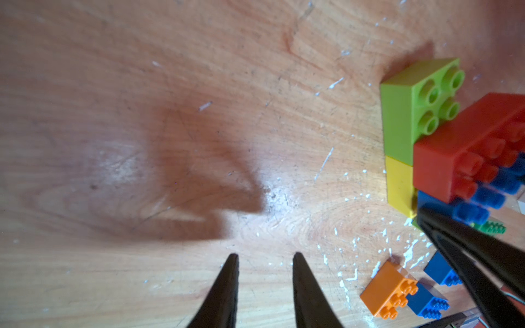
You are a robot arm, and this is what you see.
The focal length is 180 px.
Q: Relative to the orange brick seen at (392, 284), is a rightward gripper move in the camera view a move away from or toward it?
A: Toward
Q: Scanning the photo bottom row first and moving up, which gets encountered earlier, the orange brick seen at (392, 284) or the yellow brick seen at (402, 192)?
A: The orange brick
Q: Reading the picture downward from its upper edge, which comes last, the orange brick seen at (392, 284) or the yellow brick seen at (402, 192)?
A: The orange brick
